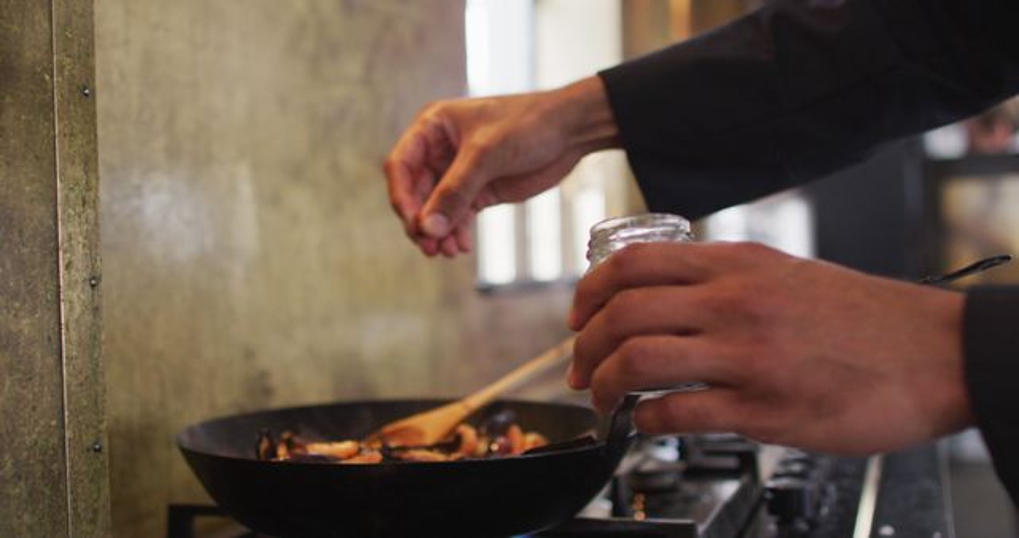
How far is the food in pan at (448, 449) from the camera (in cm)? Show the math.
Edge pixels: (256, 451), (547, 440)
True size ≈ 29.5 cm
Apparent size = sqrt((547 - 256)^2 + (451 - 440)^2) = 291 px
Focal length ≈ 1040 px
Distance = focal length * true size / apparent size = 1040 * 29.5 / 291 = 105.4 cm
